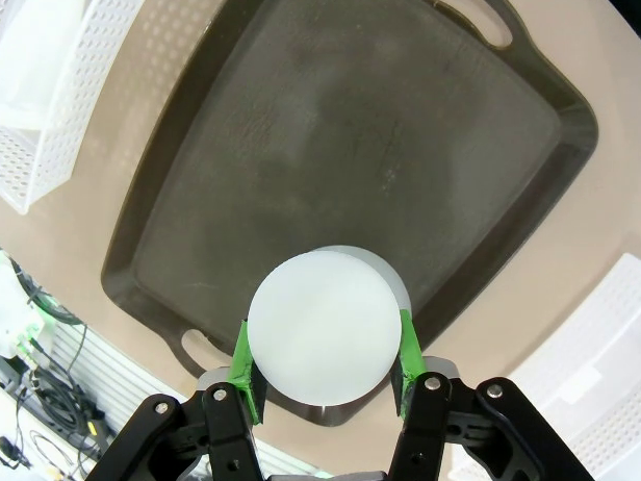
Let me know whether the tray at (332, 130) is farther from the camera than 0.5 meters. No
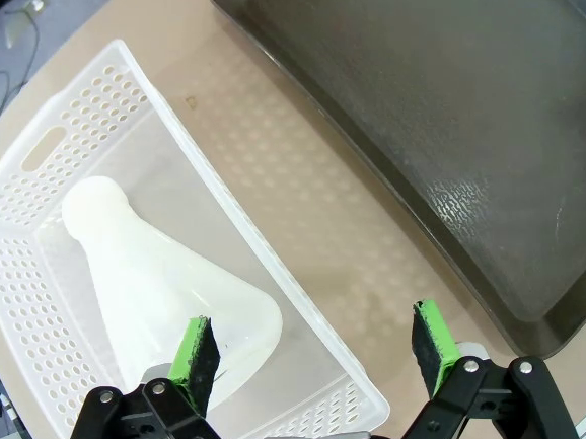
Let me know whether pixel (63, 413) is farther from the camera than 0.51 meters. No
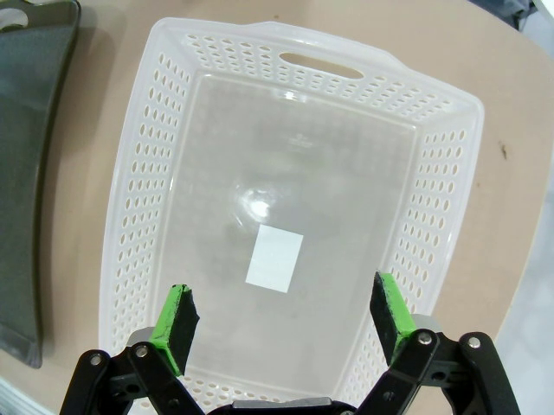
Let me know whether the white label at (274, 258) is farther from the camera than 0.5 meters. No
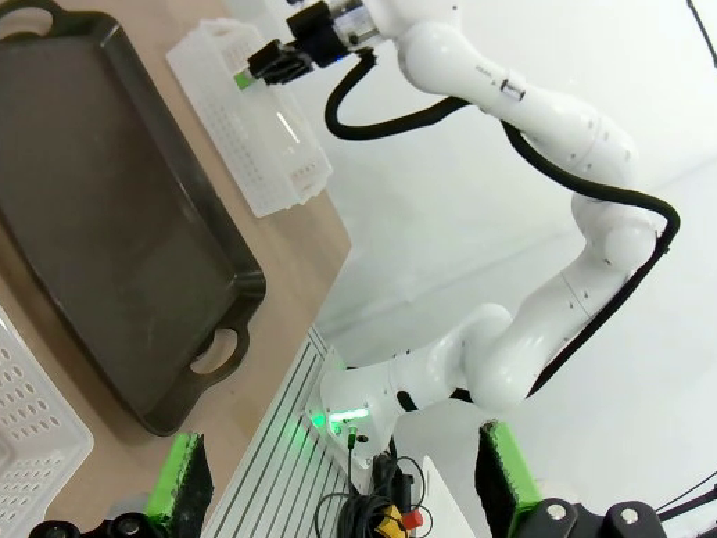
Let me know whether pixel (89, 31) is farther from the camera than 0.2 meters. Yes
